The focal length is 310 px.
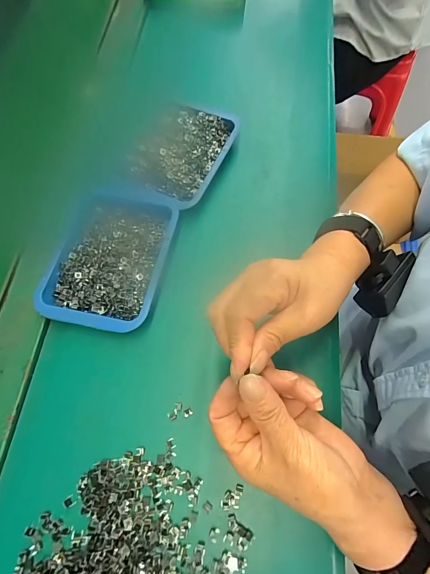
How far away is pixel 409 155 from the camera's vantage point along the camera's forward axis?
29.2 centimetres

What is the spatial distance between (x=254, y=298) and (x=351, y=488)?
13.6 cm

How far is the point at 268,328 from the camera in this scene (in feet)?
0.684

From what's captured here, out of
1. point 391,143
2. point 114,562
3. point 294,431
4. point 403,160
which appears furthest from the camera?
point 391,143

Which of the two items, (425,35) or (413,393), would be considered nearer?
(413,393)

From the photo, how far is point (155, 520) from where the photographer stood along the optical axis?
0.267 meters

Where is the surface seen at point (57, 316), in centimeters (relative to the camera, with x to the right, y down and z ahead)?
(-15.2, 2.9, 32.4)

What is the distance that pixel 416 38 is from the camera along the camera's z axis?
0.794 m

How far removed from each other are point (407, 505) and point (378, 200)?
0.842 feet

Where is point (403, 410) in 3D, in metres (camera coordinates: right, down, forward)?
(0.154, 0.100, 0.239)

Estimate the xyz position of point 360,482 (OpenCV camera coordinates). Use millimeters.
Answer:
(97, 129, 197)

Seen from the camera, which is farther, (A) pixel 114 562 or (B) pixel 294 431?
(A) pixel 114 562

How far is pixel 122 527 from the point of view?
0.264m

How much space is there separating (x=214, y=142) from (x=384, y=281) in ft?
0.841

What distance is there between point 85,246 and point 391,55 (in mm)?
1001

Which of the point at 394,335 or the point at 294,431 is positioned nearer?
the point at 294,431

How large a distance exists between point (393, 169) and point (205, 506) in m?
0.361

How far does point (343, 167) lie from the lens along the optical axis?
39.58 inches

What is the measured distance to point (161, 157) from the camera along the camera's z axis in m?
0.373

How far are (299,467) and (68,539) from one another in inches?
8.51

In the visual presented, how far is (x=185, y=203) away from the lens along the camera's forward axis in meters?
0.361

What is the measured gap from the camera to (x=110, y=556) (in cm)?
25.6

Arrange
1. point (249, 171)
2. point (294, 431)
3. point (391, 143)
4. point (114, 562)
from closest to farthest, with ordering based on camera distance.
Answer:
point (294, 431)
point (114, 562)
point (249, 171)
point (391, 143)
